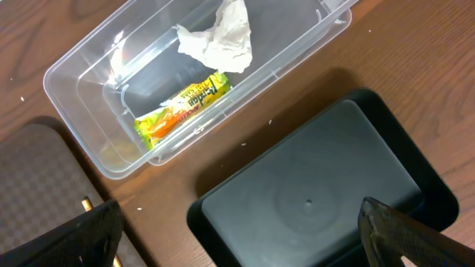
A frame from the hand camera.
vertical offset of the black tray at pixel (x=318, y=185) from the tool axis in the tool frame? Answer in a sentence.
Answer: Shift 0.122 m down.
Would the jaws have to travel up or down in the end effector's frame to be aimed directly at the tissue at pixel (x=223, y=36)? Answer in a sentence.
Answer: You'd move up.
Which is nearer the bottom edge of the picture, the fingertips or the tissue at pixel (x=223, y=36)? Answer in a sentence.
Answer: The fingertips are closer to the bottom edge than the tissue at pixel (x=223, y=36).
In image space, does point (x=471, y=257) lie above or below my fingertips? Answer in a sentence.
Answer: Point (x=471, y=257) appears below the fingertips in the image.
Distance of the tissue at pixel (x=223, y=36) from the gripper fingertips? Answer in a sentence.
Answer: It's 0.245 m.
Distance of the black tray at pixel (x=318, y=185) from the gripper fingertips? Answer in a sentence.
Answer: It's 0.246 m.
